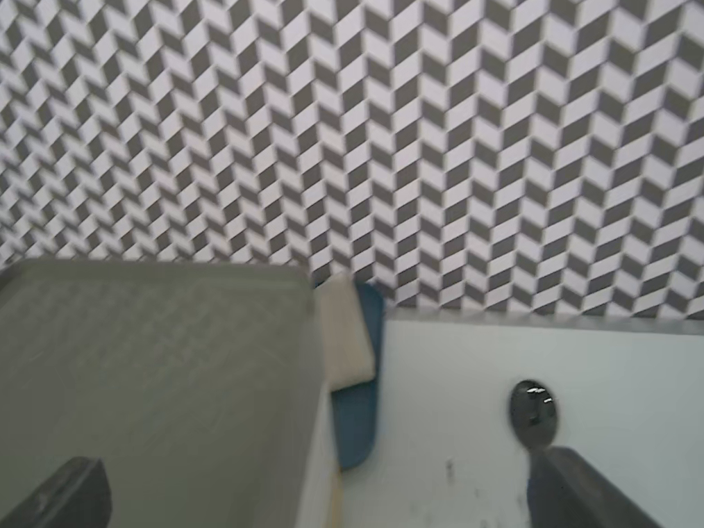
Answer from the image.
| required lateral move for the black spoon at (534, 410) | Right. |
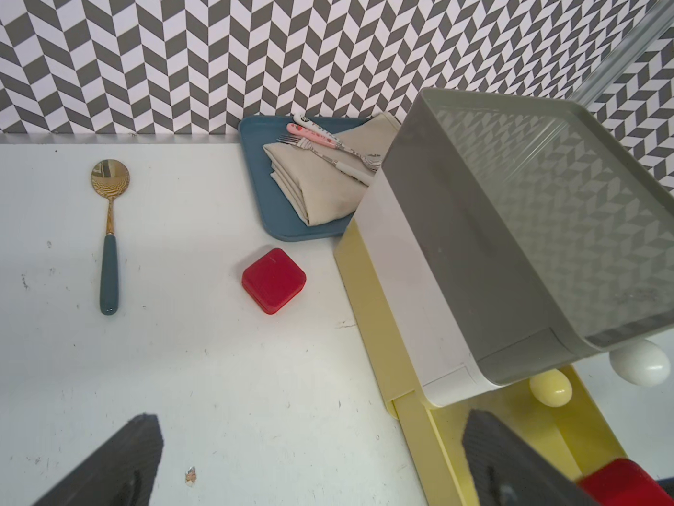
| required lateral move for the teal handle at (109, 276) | Left. |
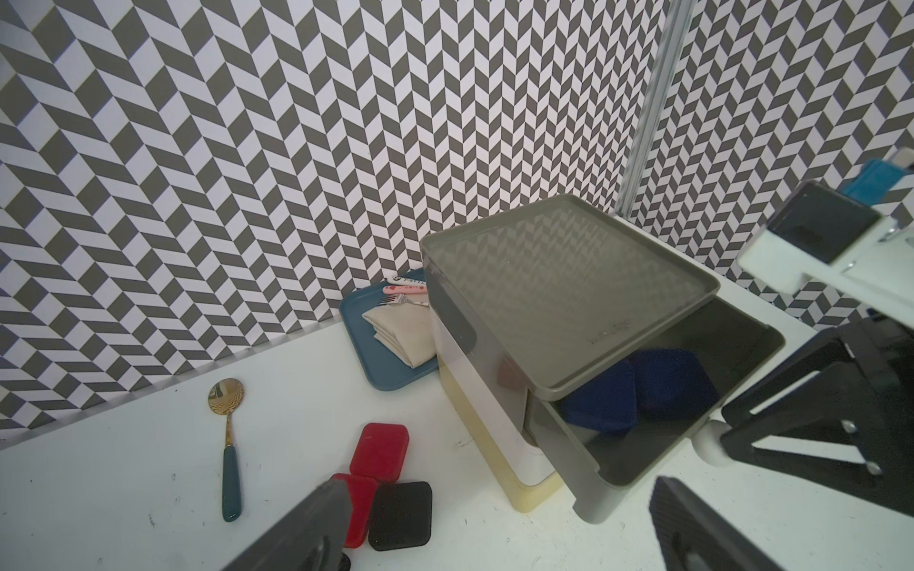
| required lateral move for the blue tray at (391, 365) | Left. |
